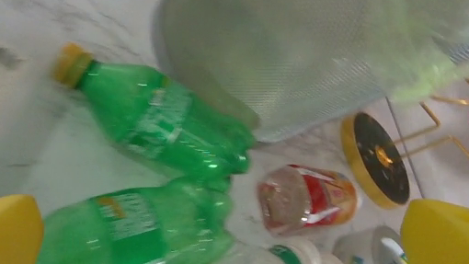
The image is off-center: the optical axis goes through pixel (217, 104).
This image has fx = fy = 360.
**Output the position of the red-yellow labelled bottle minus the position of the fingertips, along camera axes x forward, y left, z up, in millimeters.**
(219, -77, -52)

